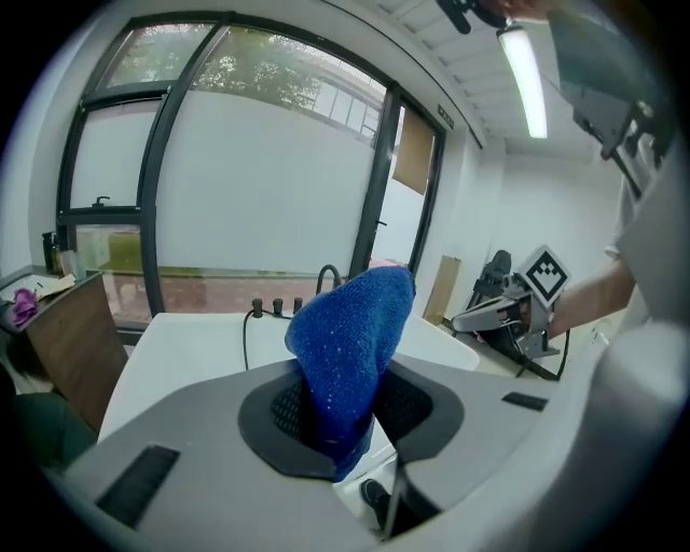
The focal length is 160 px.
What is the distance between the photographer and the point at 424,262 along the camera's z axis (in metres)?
1.925

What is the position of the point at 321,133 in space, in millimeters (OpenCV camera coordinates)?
(-189, -1064, 984)

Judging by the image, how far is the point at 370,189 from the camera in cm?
134.6

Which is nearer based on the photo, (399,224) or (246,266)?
(246,266)

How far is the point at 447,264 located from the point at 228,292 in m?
2.296

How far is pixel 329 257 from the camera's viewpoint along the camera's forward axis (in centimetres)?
138.8

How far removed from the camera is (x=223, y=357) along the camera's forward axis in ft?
1.962

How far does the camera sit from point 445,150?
1.574 meters

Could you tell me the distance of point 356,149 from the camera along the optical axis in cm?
116.6

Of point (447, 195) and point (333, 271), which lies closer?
point (333, 271)

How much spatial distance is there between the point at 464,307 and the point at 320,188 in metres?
2.365

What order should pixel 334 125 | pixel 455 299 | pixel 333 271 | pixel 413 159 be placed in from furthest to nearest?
1. pixel 455 299
2. pixel 413 159
3. pixel 334 125
4. pixel 333 271

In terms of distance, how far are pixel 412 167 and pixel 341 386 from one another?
199.0 centimetres

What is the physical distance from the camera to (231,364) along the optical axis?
2.030 ft

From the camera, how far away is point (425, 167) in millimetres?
1579

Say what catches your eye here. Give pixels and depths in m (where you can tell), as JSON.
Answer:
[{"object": "blue cloth", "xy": [352, 346], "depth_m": 0.076}, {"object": "tub", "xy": [183, 346]}]

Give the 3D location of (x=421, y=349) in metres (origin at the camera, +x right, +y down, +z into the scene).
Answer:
(0.434, 0.442, 0.859)

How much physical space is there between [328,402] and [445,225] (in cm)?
210.8
